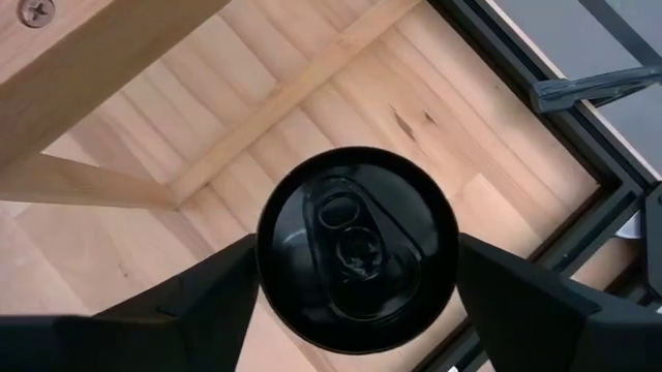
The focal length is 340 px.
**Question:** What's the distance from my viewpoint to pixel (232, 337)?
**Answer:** roughly 3.2 in

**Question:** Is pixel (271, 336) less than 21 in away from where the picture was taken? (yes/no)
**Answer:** yes

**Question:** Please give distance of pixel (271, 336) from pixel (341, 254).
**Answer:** roughly 6.5 in

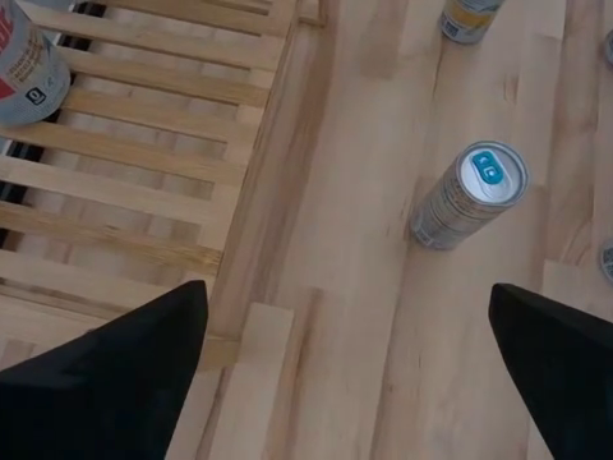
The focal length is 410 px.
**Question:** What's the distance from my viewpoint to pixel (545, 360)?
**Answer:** roughly 3.4 in

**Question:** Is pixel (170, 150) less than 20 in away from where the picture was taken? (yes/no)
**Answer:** yes

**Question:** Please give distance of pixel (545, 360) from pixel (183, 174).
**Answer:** roughly 8.4 in

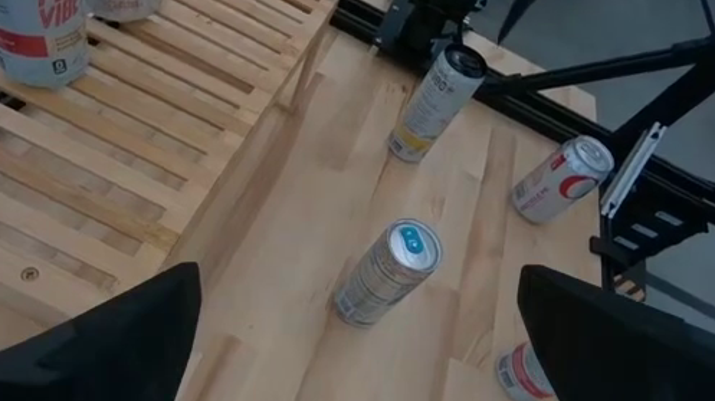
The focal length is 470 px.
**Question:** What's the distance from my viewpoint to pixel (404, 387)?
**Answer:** roughly 18.2 in

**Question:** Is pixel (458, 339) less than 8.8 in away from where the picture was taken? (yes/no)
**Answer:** no

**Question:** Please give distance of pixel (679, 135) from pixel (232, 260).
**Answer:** roughly 126.5 in

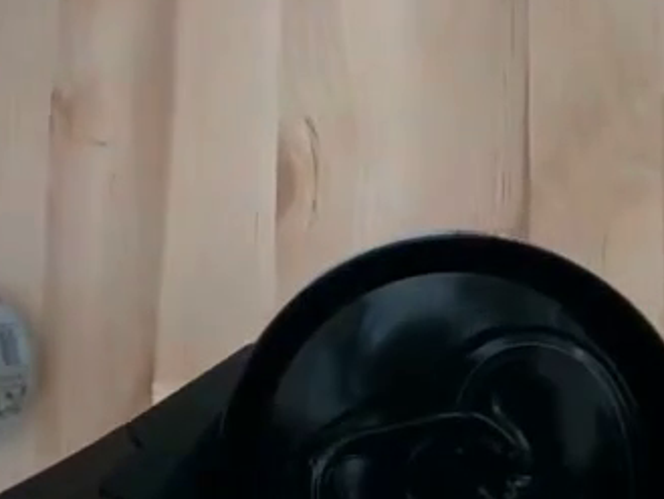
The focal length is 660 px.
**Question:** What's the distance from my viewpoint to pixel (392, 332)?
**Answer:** roughly 3.0 in

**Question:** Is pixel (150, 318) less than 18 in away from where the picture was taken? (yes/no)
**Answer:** yes

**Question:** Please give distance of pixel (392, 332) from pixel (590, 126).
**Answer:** roughly 7.1 in

